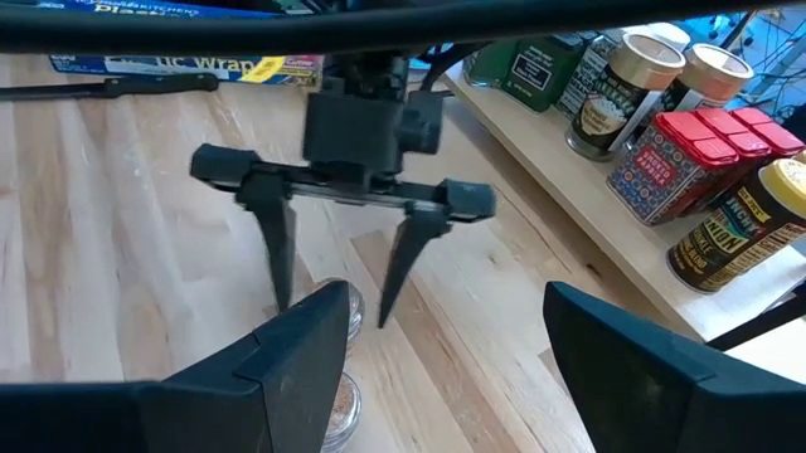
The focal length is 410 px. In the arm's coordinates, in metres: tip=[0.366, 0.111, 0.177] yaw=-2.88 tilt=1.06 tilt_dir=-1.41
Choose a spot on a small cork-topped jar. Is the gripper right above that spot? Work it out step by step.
Small cork-topped jar: at (345, 413)
Spot straight below the gripper: (370, 450)
Offset right in the image ≈ -0.018 m
Offset up in the image ≈ 0.017 m
Image right, in the arm's axes = (cos(yaw), sin(yaw)) = (cos(-2.88), sin(-2.88)) = (-0.966, -0.259)
Image up, in the arm's axes = (-sin(yaw), cos(yaw)) = (0.259, -0.966)
Move = offset right * image right + offset up * image up = -0.018 * (-0.966, -0.259) + 0.017 * (0.259, -0.966) = (0.022, -0.012) m
Target = tip + move = (0.366, 0.111) + (0.022, -0.012) = (0.388, 0.099) m
Distance to move = sqrt(0.022^2 + (-0.012)^2) = 0.025 m
Lined up (within 0.02 m)? 0.025 >= 0.02, so no
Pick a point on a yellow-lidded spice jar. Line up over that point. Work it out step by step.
Yellow-lidded spice jar: at (753, 225)
Spot straight below the gripper: (370, 450)
Offset right in the image ≈ 0.252 m
Offset up in the image ≈ 0.130 m
Image right, in the arm's axes = (cos(yaw), sin(yaw)) = (cos(-2.88), sin(-2.88)) = (-0.966, -0.259)
Image up, in the arm's axes = (-sin(yaw), cos(yaw)) = (0.259, -0.966)
Move = offset right * image right + offset up * image up = 0.252 * (-0.966, -0.259) + 0.130 * (0.259, -0.966) = (-0.210, -0.191) m
Target = tip + move = (0.366, 0.111) + (-0.210, -0.191) = (0.156, -0.080) m
Distance to move = sqrt((-0.210)^2 + (-0.191)^2) = 0.284 m
Lined up to begin with (within 0.02 m)? 0.284 >= 0.02, so no
